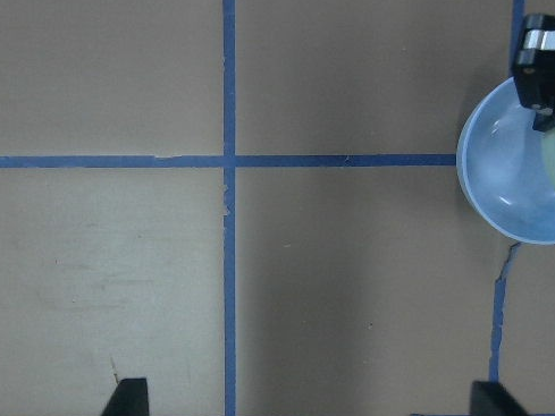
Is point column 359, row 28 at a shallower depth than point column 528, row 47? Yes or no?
no

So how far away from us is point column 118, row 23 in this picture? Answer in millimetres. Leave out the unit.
431

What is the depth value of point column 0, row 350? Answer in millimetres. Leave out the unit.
461

